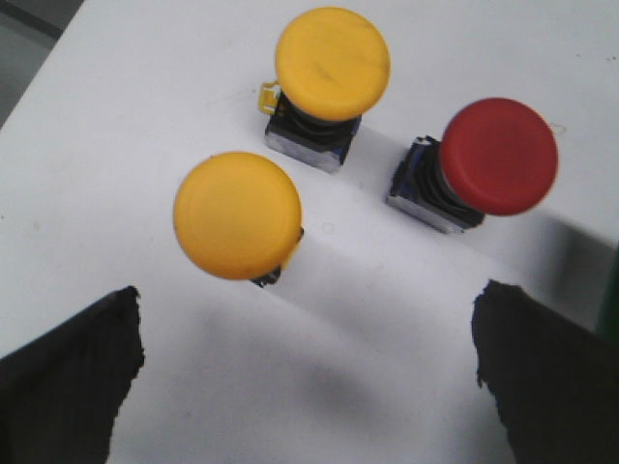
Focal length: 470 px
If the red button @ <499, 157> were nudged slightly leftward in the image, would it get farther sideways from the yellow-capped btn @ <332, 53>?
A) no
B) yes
A
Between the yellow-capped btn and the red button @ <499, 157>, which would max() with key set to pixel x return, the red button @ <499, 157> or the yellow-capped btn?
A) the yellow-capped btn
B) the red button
B
